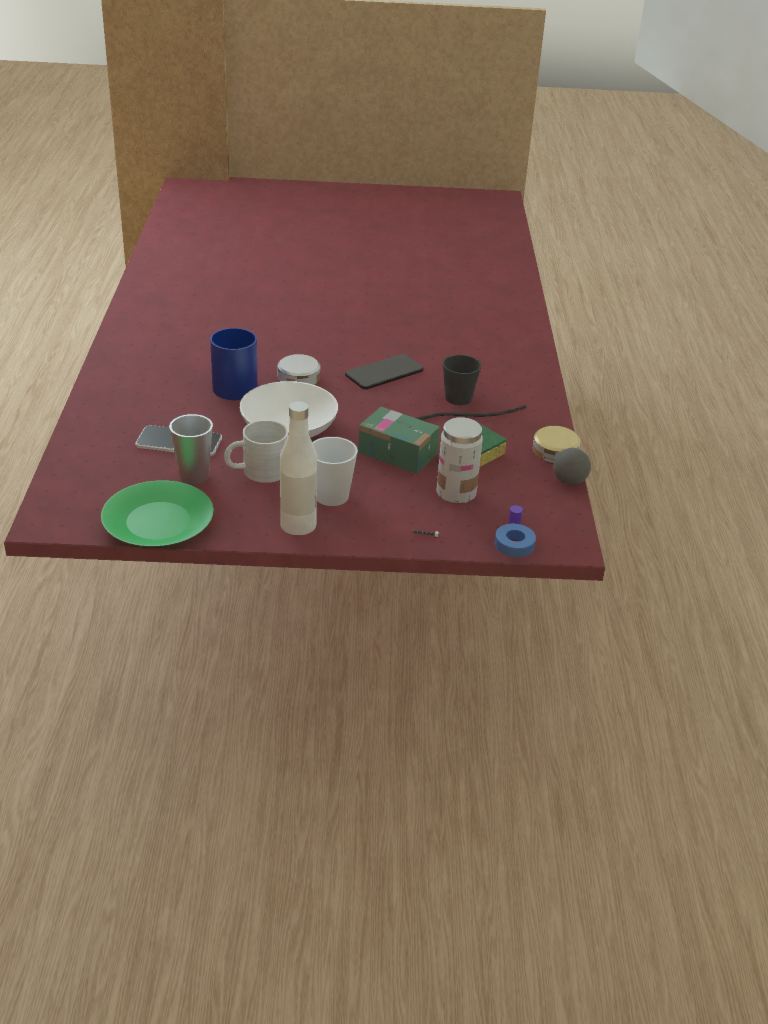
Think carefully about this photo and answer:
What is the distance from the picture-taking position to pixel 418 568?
1.926 m

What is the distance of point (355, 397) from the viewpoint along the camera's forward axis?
231.9cm

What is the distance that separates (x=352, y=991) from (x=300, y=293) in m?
1.490

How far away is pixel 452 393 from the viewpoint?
2298 mm

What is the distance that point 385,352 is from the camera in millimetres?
2473

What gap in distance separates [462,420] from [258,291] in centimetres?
86.6

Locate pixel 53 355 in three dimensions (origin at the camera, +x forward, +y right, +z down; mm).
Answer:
(3621, -1017, -482)

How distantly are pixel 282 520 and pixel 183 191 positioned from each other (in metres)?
1.518

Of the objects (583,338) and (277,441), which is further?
(583,338)

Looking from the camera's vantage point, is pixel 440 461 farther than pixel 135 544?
Yes

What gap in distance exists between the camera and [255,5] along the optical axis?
2.977 meters

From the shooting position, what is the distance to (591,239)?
453.5 centimetres

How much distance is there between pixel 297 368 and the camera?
2331 mm

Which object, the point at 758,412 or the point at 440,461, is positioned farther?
the point at 758,412

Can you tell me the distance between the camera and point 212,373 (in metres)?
2.286

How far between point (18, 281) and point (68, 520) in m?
2.329

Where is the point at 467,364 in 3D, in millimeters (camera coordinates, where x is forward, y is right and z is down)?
(2323, 165, -291)

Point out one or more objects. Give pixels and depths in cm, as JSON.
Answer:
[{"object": "mug", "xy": [260, 450], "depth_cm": 203.1}, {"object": "bowl", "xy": [279, 399], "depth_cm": 226.4}]
